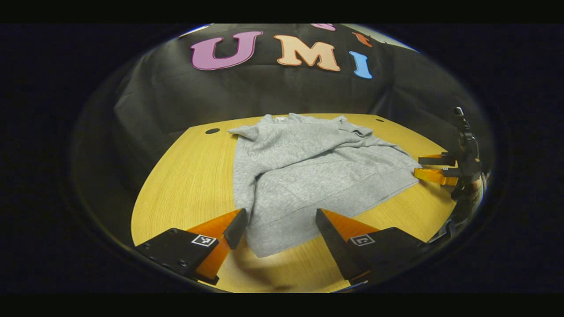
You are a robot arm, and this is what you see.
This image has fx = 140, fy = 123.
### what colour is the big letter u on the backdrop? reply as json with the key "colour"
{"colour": "purple"}

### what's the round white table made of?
it's not white, it's a yellowish wood-look table

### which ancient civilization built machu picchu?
the inca

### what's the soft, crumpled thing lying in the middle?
a grey sweatshirt

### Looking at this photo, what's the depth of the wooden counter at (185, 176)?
I'd say 223 millimetres.

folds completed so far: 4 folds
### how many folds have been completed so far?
4 folds have been completed so far.

